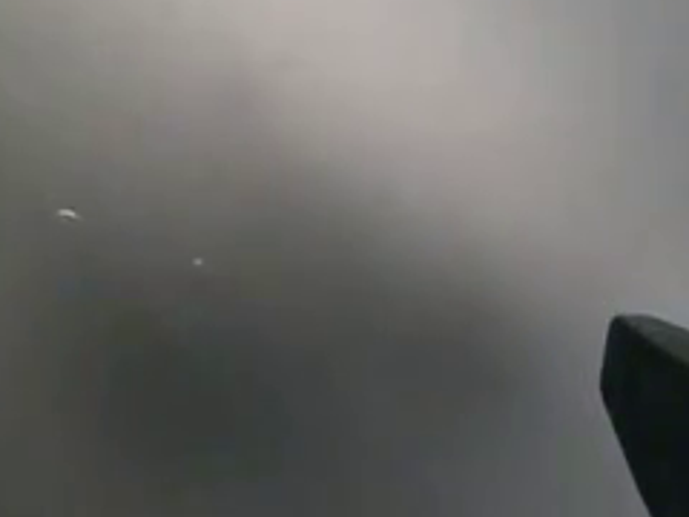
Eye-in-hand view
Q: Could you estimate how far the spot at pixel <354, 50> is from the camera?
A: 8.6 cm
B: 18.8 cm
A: B
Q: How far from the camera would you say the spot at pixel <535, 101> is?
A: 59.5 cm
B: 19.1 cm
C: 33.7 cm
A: B
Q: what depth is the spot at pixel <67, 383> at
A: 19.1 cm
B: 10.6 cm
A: A
